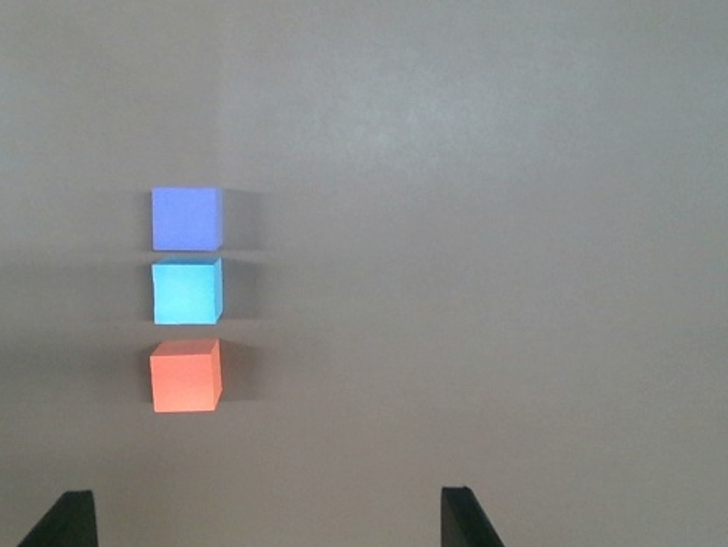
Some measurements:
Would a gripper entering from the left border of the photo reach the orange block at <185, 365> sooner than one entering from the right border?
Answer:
yes
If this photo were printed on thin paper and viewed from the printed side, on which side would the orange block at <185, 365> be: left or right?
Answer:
left
